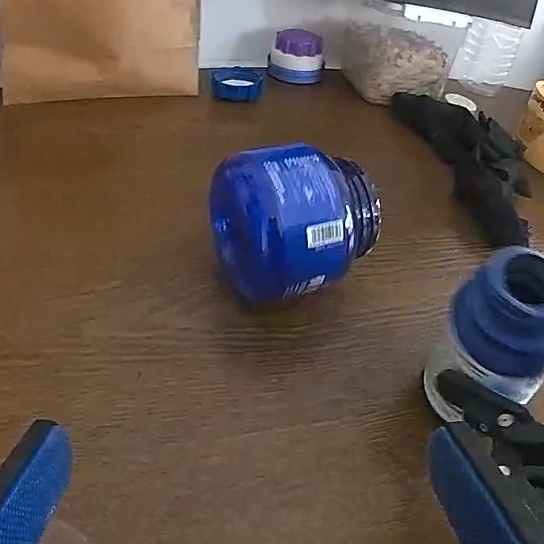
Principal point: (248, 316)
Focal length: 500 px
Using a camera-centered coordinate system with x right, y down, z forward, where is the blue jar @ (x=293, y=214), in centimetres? (2.0, -4.1, 23.2)
